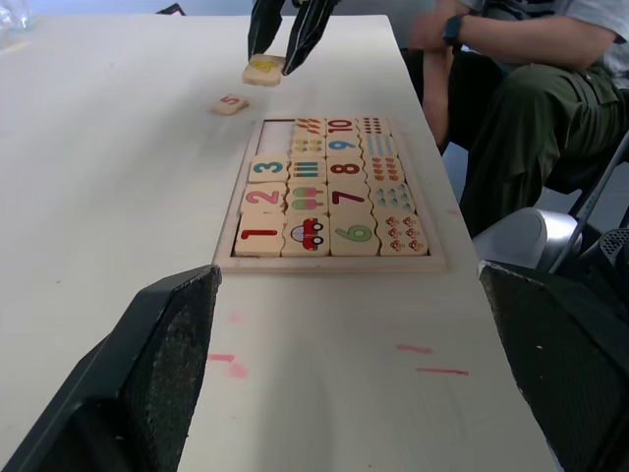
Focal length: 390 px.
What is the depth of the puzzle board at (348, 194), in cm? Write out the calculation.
Physical size ≈ 13.5 cm
Endpoints: (232, 196), (422, 193)
Size in the image = sqrt((422 - 232)^2 + (196 - 193)^2) = 190 px
Depth = focal length * physical size / size in the image = 390 * 13.5 / 190 = 27.7 cm
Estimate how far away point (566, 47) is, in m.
0.815
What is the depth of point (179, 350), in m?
0.074
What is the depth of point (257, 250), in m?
0.230
